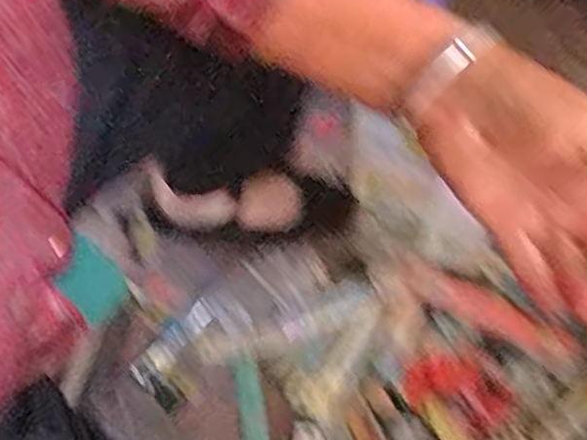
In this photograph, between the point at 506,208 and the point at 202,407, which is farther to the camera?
the point at 202,407

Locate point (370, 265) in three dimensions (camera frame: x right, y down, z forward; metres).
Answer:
(0.083, 0.050, 0.750)

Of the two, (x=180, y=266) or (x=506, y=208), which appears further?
(x=180, y=266)

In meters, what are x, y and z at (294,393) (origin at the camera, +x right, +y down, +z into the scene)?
(0.001, 0.181, 0.713)

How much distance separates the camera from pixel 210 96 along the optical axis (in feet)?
2.17

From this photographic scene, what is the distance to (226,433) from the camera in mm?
700

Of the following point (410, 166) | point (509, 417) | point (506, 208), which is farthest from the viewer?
point (410, 166)

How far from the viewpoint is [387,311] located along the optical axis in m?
0.74

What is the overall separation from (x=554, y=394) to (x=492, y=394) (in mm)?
72

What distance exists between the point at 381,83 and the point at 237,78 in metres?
0.35

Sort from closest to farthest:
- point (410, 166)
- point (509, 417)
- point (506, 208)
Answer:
point (506, 208) → point (509, 417) → point (410, 166)

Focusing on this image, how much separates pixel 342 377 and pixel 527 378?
0.632 feet

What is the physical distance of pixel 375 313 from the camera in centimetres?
73.7

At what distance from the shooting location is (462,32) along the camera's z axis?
1.044 ft

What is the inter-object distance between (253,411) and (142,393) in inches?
4.62

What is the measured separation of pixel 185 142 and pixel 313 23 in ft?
1.19

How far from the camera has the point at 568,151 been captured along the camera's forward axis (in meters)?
0.30

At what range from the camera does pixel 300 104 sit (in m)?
0.68

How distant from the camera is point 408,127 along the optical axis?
340 mm

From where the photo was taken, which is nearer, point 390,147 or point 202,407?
point 202,407

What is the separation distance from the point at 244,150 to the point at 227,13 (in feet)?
1.20

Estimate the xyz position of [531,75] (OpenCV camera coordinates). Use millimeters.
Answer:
(99, -59, 299)

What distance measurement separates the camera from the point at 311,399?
70.9cm
